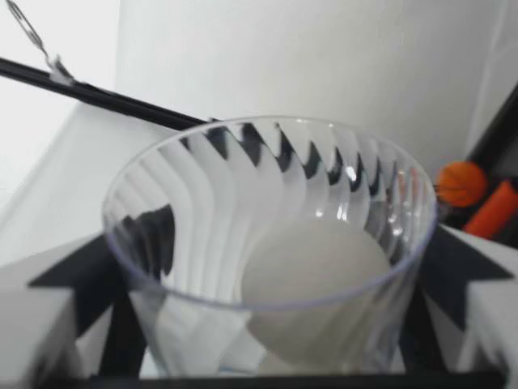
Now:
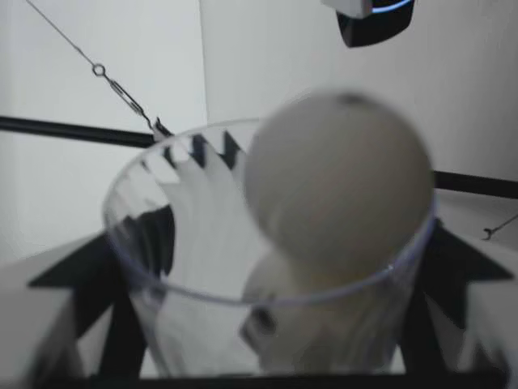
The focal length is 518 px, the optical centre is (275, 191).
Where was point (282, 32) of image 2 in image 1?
out of view
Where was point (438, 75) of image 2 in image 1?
[355, 72]
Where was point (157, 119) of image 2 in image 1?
[57, 57]
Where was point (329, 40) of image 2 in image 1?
[258, 14]
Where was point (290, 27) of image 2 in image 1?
out of view
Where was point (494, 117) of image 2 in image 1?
[398, 121]
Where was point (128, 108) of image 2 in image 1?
[25, 37]
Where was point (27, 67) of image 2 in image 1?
out of view
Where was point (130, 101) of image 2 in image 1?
[29, 30]
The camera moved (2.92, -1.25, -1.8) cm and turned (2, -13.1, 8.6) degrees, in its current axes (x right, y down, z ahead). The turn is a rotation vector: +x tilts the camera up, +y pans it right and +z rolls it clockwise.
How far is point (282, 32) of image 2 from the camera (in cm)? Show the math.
In image 1: out of view, so can't triangulate
Depth by eye ~ 73.0 cm
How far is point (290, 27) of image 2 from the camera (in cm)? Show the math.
In image 1: out of view, so can't triangulate
Depth by eye ~ 72.8 cm
